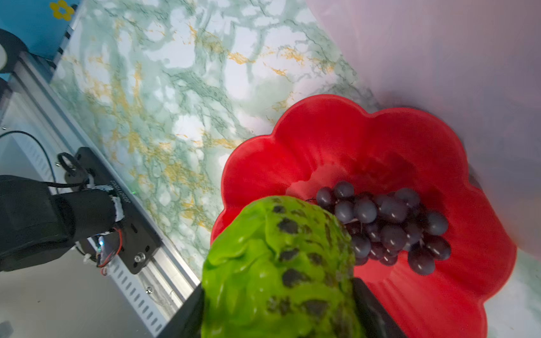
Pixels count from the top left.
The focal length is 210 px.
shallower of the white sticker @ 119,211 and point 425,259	point 425,259
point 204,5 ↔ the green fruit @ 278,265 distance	12 inches
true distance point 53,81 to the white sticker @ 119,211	10 inches
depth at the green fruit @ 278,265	3 inches
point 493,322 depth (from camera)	8 inches
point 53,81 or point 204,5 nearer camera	point 204,5
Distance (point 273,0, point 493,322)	15 inches
